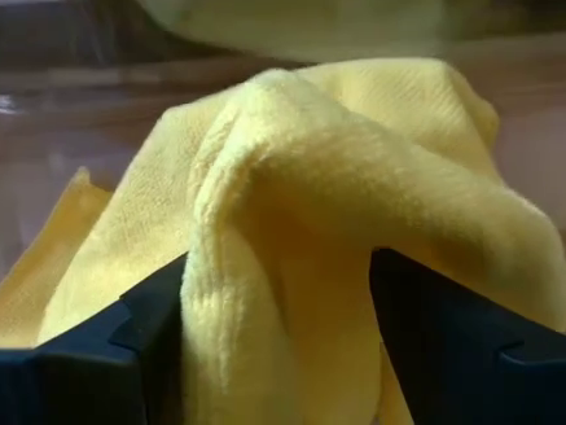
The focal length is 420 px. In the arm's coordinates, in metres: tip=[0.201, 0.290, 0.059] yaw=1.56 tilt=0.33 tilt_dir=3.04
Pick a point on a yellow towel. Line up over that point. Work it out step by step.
Yellow towel: at (294, 218)
Spot straight below the gripper: (296, 268)
Error right in the image ≈ -0.002 m
Error up in the image ≈ 0.014 m
Image right, in the arm's axes = (cos(yaw), sin(yaw)) = (cos(1.56), sin(1.56)) = (0.011, 1.000)
Image up, in the arm's axes = (-sin(yaw), cos(yaw)) = (-1.000, 0.011)
Move = error right × image right + error up × image up = -0.002 × (0.011, 1.000) + 0.014 × (-1.000, 0.011) = (-0.014, -0.002) m
Goal = tip + move = (0.201, 0.290) + (-0.014, -0.002) = (0.187, 0.288) m
Distance to move = √((-0.014)² + (-0.002)²) = 0.014 m
Lined up already (within 0.02 m)? 0.014 < 0.02, so yes
